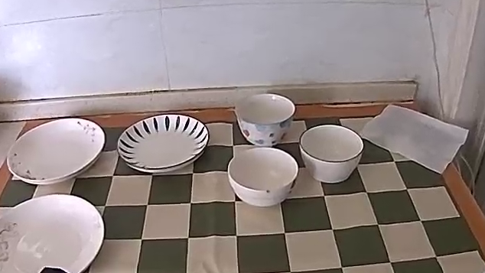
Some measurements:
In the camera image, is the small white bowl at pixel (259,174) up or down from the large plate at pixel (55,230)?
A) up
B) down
A) up
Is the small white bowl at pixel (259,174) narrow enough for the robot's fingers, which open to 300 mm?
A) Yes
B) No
A) Yes
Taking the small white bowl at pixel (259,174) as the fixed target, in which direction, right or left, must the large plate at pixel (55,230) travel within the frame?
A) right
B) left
A) right
